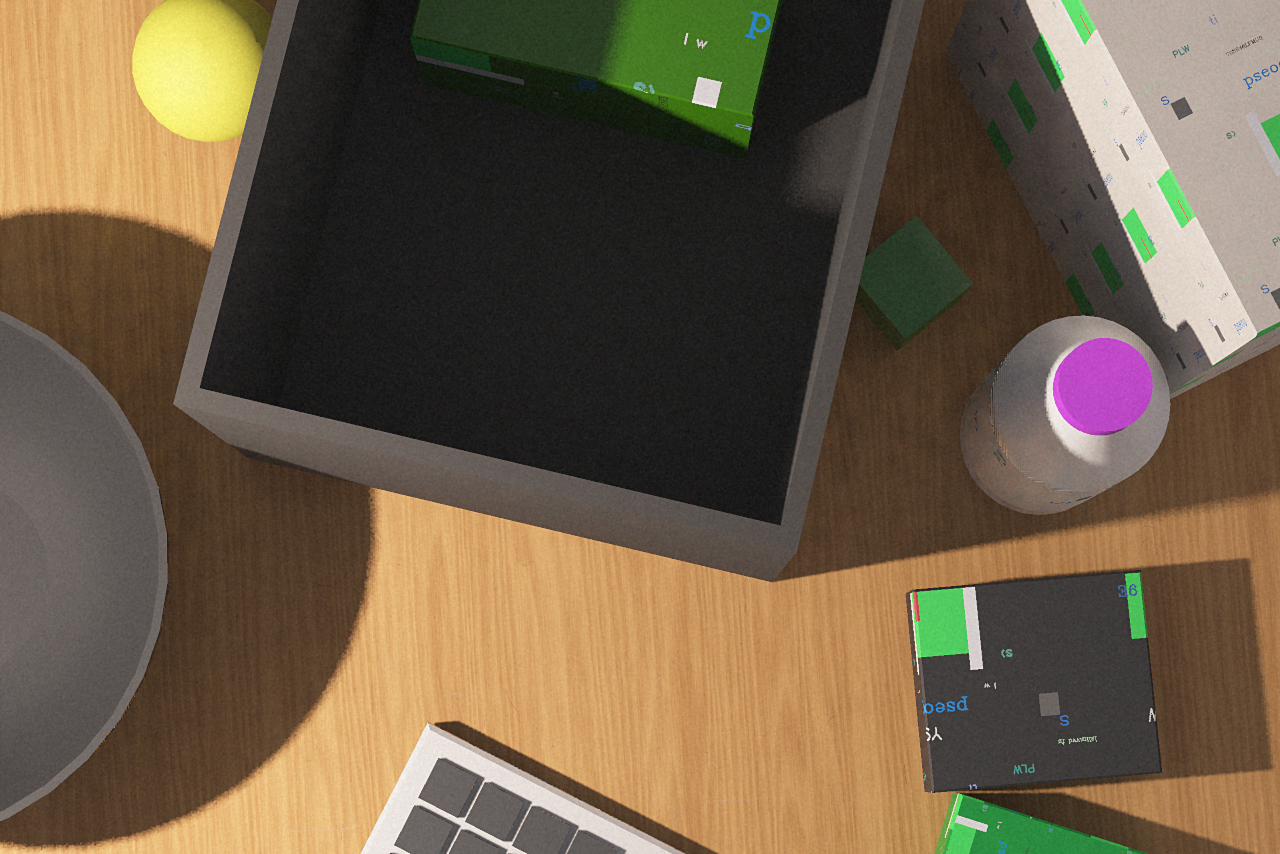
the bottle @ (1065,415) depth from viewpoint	912 millimeters
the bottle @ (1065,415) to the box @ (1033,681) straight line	144 millimeters
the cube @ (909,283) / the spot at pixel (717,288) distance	75 millimeters
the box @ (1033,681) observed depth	1021 millimeters
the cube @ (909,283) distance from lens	1033 millimeters
